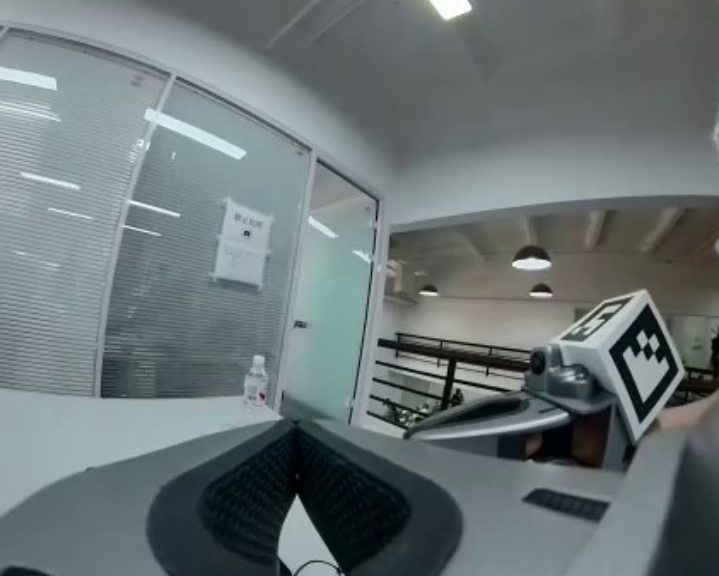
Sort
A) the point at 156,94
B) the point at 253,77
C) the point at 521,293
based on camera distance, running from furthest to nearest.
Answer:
the point at 521,293 > the point at 253,77 > the point at 156,94

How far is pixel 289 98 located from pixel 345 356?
7.254 ft

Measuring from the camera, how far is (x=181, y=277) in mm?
1125

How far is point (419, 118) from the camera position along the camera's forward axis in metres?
2.652

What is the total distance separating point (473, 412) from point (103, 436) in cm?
71.3

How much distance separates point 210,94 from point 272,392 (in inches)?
78.00

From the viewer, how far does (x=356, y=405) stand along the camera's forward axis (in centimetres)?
230.7

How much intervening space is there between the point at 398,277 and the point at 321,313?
2.942m

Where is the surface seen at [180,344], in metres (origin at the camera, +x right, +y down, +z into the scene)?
(-0.927, 0.302, 1.116)

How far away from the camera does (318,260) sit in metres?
2.035

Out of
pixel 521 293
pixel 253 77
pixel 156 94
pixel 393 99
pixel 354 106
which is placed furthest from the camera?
pixel 521 293

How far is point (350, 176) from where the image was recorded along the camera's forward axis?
2.201 meters

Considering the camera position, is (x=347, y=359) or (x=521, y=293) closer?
(x=347, y=359)

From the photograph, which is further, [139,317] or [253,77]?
[253,77]

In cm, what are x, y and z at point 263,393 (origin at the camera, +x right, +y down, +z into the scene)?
(-25.1, 29.2, 63.3)

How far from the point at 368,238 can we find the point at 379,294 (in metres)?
0.554

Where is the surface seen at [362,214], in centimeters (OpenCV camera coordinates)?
(4.5, -70.3, 245.2)

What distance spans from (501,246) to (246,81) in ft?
14.254

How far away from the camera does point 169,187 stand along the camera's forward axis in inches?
41.59

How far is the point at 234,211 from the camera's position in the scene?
1.361 meters

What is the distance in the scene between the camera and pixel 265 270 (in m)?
1.539

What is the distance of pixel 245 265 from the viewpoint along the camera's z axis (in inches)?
55.98

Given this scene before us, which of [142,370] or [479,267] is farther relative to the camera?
[479,267]
